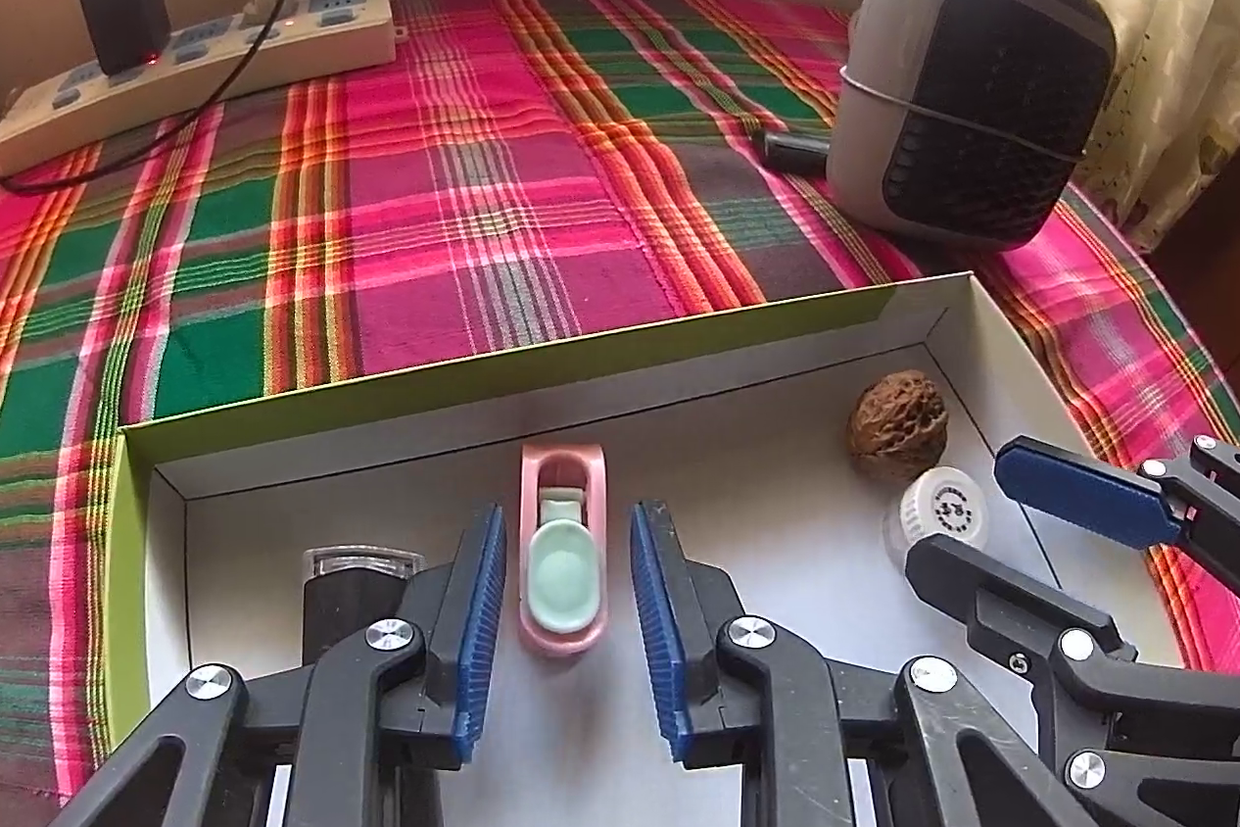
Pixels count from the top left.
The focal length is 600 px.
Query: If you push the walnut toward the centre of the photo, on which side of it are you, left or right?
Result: right
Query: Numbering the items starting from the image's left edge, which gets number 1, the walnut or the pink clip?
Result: the pink clip
